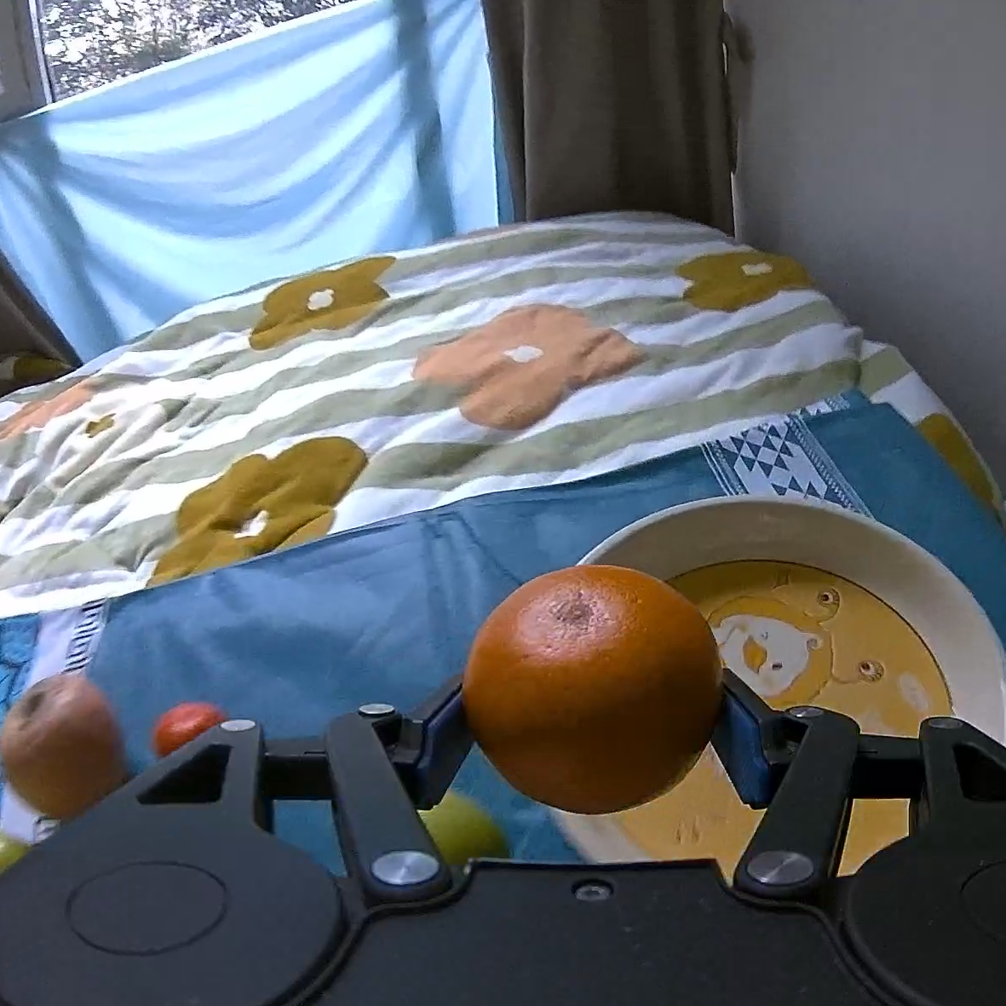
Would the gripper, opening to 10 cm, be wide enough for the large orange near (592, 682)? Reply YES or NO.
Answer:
YES.
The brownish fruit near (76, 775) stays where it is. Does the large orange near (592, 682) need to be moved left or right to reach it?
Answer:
Left.
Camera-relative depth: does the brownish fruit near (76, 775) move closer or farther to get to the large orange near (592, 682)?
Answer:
Closer.
